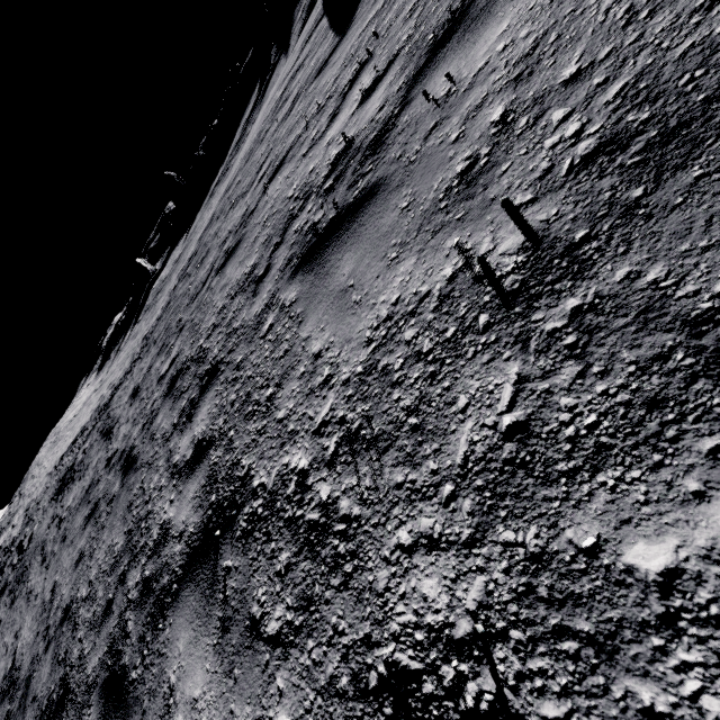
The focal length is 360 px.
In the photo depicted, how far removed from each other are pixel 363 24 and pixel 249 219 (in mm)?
3407

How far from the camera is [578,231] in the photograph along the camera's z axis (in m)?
1.21

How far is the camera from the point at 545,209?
1352 mm

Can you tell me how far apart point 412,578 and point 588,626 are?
538 mm

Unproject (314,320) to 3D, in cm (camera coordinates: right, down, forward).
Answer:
(-33, -29, 260)

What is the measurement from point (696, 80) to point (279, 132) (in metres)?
8.49

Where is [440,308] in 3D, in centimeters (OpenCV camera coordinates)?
(36, -23, 160)

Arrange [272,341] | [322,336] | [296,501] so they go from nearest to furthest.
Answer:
[296,501] → [322,336] → [272,341]

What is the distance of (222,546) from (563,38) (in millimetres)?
3366

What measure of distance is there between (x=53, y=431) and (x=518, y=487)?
44.9 m

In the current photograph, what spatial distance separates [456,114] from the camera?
2.13 metres

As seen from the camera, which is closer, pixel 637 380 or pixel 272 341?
pixel 637 380

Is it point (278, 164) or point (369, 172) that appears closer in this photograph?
point (369, 172)

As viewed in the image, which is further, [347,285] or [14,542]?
[14,542]

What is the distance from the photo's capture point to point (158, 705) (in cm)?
226

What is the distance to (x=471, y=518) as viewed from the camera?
1126 millimetres

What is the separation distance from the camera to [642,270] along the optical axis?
3.30 ft

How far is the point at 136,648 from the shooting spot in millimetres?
2926

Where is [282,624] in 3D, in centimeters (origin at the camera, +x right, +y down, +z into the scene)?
(-35, 120, 163)

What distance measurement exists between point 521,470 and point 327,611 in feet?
3.26

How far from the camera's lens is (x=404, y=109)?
9.12 ft

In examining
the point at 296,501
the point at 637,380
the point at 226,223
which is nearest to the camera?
the point at 637,380

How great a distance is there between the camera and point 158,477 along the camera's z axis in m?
4.48
